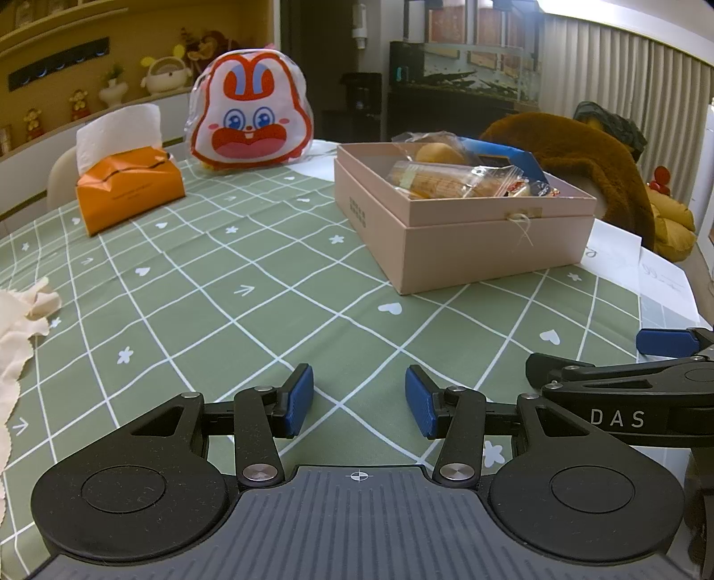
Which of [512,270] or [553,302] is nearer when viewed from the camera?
[553,302]

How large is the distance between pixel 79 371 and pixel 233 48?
170.7 centimetres

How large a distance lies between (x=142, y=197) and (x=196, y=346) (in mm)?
310

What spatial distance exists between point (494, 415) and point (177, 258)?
0.951ft

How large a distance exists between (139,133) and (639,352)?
0.614m

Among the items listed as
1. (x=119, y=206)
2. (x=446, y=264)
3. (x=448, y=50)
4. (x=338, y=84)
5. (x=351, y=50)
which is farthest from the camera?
(x=338, y=84)

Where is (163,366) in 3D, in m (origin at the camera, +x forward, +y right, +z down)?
(0.176, -0.117, 0.043)

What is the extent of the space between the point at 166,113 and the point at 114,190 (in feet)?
3.101

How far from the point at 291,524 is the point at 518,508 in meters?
0.041

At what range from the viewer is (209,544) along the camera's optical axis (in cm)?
3.9

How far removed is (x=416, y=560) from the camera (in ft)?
0.127

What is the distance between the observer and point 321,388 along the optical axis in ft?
0.552

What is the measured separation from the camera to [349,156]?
302mm

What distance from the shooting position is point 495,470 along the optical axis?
0.128 metres

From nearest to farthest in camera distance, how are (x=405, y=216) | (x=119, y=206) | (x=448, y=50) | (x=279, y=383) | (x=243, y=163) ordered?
(x=279, y=383) < (x=405, y=216) < (x=119, y=206) < (x=243, y=163) < (x=448, y=50)

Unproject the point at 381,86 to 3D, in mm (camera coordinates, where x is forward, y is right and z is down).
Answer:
(2039, 175, -1489)

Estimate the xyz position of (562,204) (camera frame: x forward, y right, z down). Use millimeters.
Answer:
(231, 169, -76)

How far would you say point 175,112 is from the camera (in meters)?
1.004

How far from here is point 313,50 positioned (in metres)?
2.281

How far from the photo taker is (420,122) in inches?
80.40

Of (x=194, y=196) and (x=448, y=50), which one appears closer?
(x=194, y=196)

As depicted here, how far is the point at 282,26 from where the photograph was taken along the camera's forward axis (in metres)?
2.262

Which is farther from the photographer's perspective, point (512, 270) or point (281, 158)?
point (281, 158)
